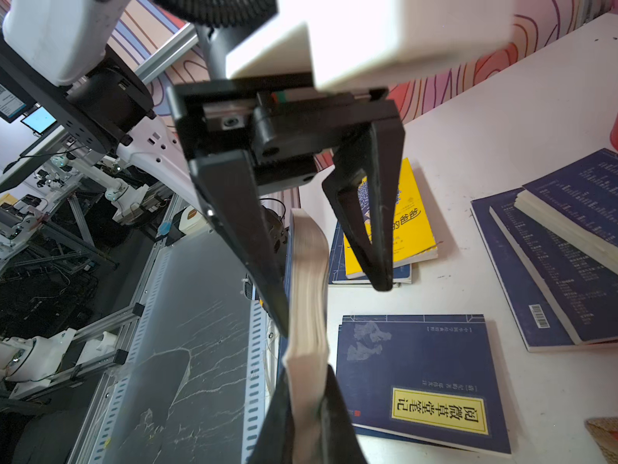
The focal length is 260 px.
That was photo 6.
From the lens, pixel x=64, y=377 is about 0.68 meters away.
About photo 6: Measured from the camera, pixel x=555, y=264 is 0.30 meters away.
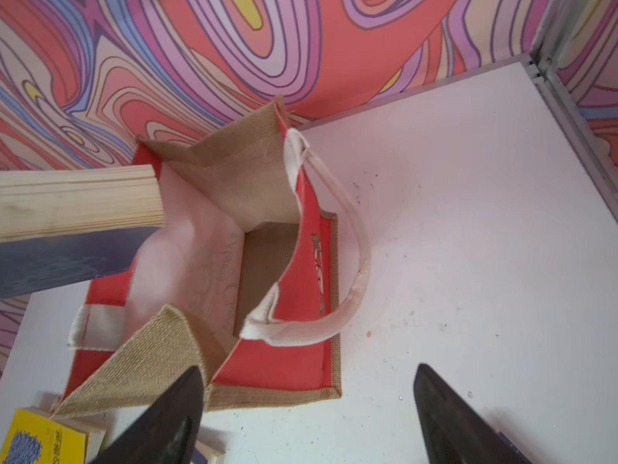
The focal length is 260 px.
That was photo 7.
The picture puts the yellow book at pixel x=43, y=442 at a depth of 0.42 meters.
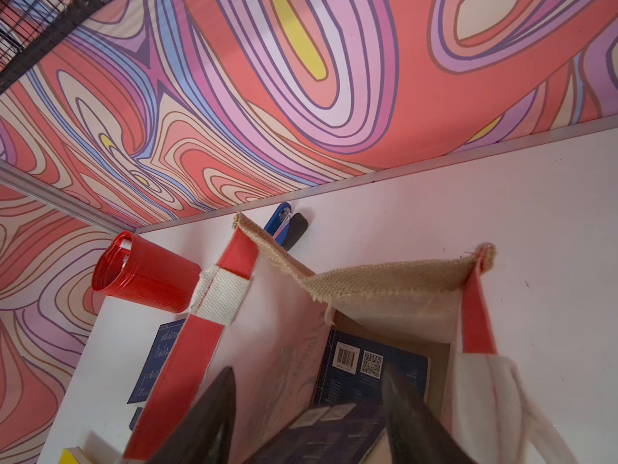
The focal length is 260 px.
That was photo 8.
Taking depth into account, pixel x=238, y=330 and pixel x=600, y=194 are 0.43 meters apart.
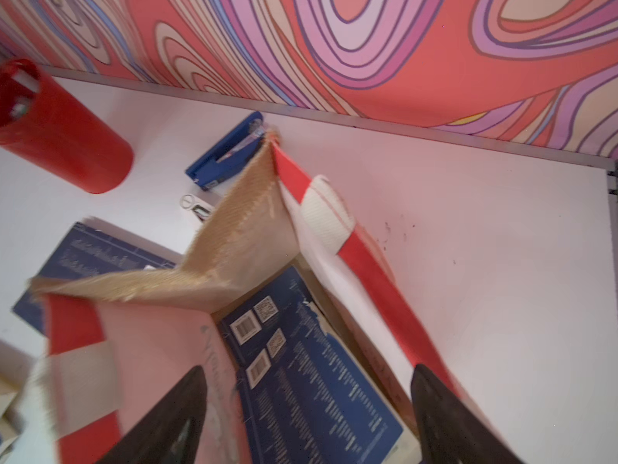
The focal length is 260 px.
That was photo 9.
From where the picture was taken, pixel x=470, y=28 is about 0.31 meters away.
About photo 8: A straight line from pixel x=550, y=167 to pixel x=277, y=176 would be 0.44 meters long.
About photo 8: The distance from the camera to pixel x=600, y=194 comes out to 0.30 meters.
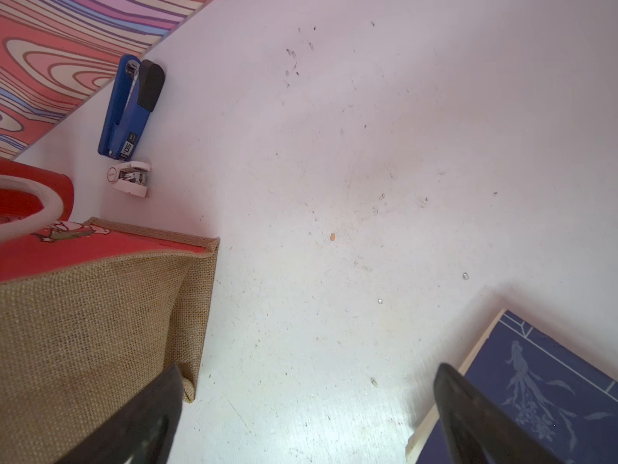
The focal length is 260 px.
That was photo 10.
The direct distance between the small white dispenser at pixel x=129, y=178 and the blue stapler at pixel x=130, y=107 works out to 0.10 meters.
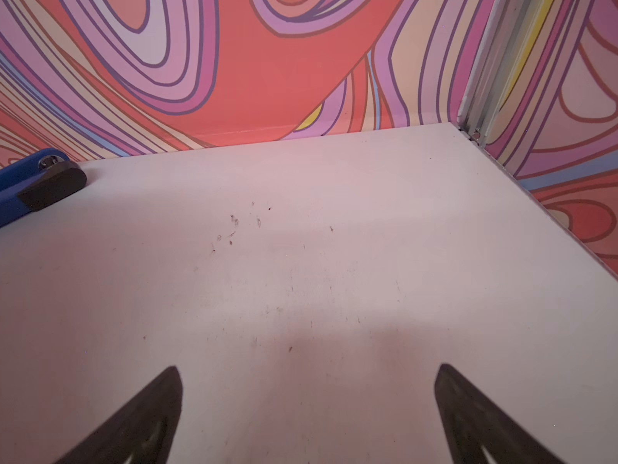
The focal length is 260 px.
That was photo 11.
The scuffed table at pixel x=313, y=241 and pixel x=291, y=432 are 0.14 meters apart.
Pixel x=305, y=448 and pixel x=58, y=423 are 0.15 meters apart.
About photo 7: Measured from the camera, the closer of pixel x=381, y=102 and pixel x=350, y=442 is pixel x=350, y=442.
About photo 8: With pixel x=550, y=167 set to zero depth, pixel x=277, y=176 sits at 0.21 meters.
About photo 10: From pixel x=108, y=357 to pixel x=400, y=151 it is 0.33 meters.
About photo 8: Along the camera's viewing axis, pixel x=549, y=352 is 0.27 meters out.
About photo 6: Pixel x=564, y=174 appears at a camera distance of 0.34 meters.
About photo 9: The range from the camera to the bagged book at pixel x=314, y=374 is 0.25 meters.
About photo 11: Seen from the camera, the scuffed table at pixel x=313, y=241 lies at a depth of 0.25 meters.
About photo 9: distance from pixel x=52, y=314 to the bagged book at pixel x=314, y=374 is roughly 0.20 meters
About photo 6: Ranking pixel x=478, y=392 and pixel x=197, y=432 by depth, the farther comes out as pixel x=197, y=432.
